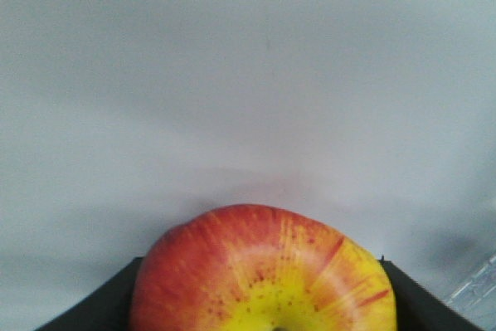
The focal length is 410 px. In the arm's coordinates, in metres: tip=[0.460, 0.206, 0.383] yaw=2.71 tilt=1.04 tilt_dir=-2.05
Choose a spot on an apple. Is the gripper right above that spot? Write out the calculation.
Apple: pixel (266, 307)
Going straight down, the gripper lands at: (265, 289)
Gap right in the image ≈ -0.002 m
Gap up in the image ≈ -0.014 m
Image right, in the arm's axes = (cos(yaw), sin(yaw)) = (cos(2.71), sin(2.71)) = (-0.908, 0.418)
Image up, in the arm's axes = (-sin(yaw), cos(yaw)) = (-0.418, -0.908)
Move = gap right × image right + gap up × image up = -0.002 × (-0.908, 0.418) + (-0.014) × (-0.418, -0.908) = (0.008, 0.012) m
Goal = tip + move = (0.460, 0.206) + (0.008, 0.012) = (0.468, 0.218) m
Length of the move = √(0.008² + 0.012²) = 0.014 m
Lined up (within 0.02 m)? 0.014 < 0.02, so yes
